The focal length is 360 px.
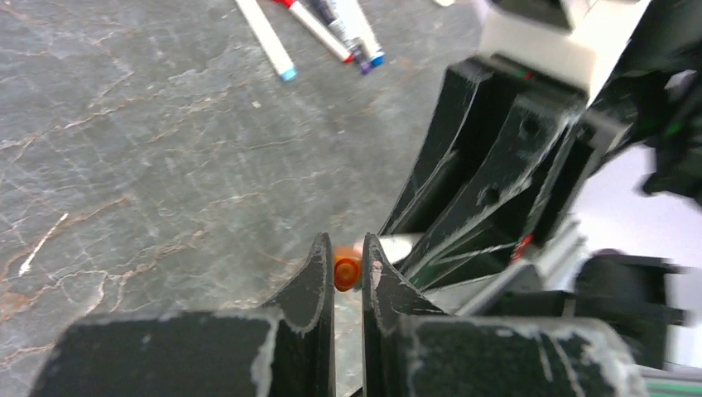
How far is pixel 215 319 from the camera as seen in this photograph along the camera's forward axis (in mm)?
34

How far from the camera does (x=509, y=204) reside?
0.17 metres

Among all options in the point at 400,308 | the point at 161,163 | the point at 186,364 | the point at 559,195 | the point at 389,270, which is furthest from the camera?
the point at 161,163

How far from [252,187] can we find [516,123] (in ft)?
0.58

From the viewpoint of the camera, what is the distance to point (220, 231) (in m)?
0.23

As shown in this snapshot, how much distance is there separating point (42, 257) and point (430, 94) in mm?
411

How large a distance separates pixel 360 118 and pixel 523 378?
1.110 ft

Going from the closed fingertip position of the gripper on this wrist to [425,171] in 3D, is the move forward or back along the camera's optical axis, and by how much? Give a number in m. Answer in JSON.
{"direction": "forward", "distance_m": 0.035}

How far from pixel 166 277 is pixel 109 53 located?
14.2 cm

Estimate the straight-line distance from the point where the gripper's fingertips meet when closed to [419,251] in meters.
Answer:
0.04

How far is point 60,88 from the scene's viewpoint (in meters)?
0.20

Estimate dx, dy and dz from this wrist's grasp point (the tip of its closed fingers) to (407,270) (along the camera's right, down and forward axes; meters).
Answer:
(0.027, 0.016, 0.025)

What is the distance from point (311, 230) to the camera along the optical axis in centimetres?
28.0

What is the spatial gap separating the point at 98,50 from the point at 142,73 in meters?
0.03

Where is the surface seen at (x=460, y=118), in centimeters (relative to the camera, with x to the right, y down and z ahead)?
(5.0, -3.9, 17.1)

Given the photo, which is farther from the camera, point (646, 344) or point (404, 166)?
point (404, 166)

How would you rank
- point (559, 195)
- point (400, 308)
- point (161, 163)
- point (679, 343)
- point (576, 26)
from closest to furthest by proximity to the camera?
point (400, 308) → point (576, 26) → point (559, 195) → point (161, 163) → point (679, 343)

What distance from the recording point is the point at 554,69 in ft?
0.50

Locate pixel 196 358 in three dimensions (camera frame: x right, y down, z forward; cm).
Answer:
(-1.4, 1.4, 3.1)

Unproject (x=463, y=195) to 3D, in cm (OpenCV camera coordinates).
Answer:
(5.0, -0.2, 16.7)

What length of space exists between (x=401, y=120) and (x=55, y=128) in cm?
30.2

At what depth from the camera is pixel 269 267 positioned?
0.813 ft

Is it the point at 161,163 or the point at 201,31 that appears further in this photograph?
the point at 201,31

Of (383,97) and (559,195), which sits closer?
(559,195)

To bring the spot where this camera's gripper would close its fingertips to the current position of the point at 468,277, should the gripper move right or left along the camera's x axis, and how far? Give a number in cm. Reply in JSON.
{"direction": "right", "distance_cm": 6.2}

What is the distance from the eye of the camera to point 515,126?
0.502 ft

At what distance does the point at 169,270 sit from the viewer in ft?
0.68
